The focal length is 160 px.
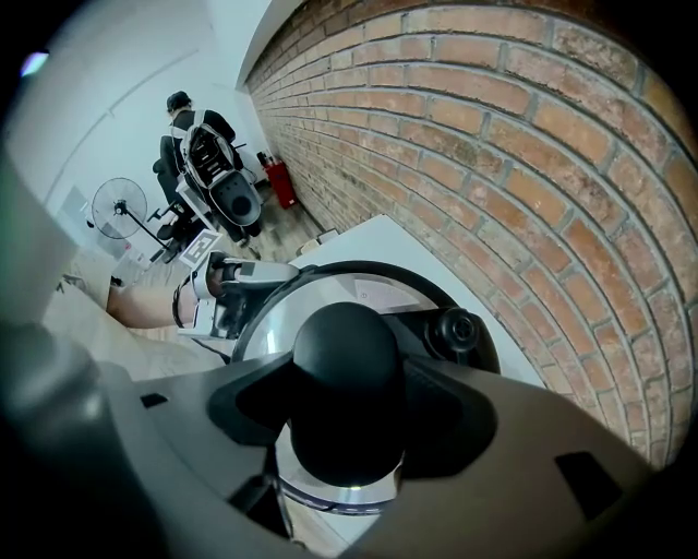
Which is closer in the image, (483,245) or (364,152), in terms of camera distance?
(483,245)

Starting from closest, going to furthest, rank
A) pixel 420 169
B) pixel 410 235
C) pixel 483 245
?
pixel 483 245 → pixel 420 169 → pixel 410 235

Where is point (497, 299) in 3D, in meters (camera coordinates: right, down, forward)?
(0.348, 0.059, 0.311)

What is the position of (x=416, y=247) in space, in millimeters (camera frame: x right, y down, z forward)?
(193, -80, 458)

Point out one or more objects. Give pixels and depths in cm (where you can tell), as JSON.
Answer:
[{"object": "black knob", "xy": [350, 367], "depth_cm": 8.6}, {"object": "lid", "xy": [326, 289]}]

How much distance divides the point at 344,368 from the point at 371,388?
0.019 meters

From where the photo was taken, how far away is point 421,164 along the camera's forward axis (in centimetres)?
31.5

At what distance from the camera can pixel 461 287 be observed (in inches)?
15.07

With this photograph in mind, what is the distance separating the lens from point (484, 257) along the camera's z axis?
0.299m

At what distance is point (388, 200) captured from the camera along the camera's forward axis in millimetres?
486

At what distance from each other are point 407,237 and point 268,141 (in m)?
2.153

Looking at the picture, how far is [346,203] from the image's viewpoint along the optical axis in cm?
77.0

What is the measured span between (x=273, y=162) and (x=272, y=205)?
2.024 feet

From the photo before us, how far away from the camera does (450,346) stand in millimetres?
104

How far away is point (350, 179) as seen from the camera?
23.96 inches

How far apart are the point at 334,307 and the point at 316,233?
1572mm

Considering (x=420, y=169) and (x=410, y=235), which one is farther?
(x=410, y=235)

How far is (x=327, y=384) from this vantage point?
0.082 meters
